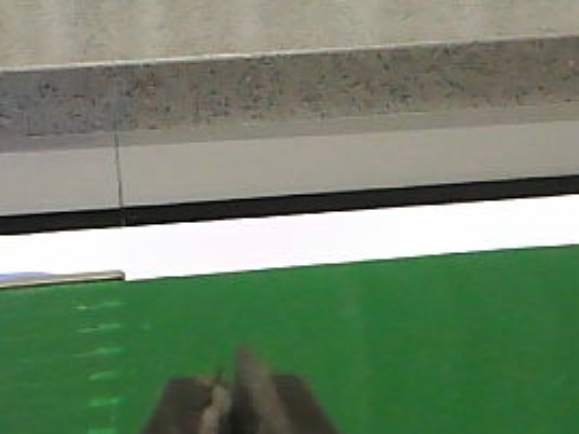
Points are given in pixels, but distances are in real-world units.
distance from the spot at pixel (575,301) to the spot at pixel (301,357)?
around 0.099 metres
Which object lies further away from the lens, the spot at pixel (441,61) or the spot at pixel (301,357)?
the spot at pixel (441,61)
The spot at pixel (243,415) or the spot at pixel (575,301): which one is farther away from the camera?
the spot at pixel (575,301)
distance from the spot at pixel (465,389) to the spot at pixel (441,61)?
around 0.273 metres
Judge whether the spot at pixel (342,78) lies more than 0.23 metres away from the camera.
yes
